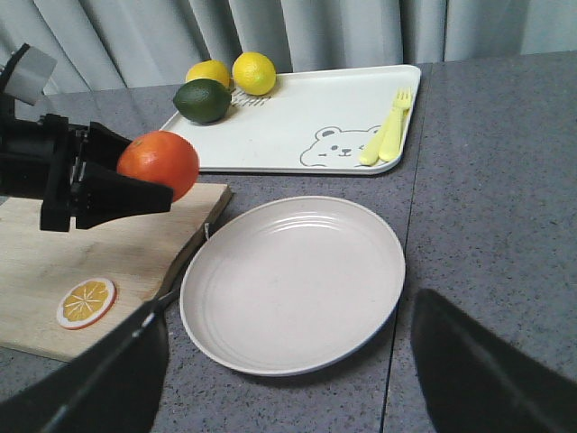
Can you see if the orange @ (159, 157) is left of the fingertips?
Yes.

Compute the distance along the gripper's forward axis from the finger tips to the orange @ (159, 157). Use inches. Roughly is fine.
10 in forward.

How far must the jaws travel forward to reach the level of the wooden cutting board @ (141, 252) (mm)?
Looks like 321 mm.

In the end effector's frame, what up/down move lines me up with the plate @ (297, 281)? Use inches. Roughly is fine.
Move 5 in down.

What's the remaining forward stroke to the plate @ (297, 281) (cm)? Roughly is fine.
About 25 cm along the axis.

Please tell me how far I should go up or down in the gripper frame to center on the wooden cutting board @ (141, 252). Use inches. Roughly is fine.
Shift 5 in down.

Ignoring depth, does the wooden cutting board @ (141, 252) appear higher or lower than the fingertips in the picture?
The wooden cutting board @ (141, 252) is higher in the picture.

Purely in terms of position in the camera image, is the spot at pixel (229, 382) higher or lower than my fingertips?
The spot at pixel (229, 382) is lower in the camera image.

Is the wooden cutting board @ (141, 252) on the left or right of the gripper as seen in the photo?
Easy: left.

